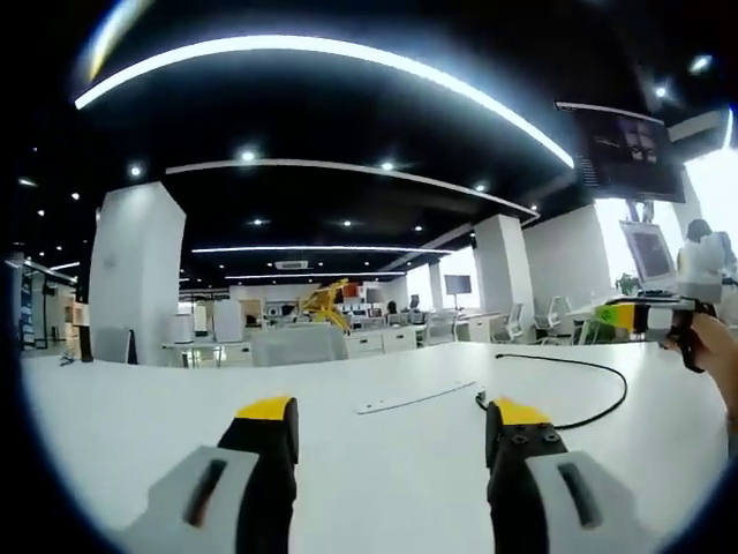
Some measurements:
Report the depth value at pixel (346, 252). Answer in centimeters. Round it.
546cm

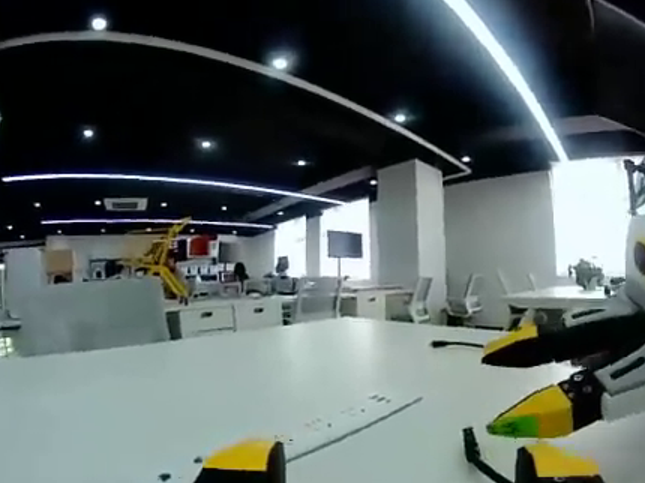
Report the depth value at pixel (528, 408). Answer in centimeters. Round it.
13cm

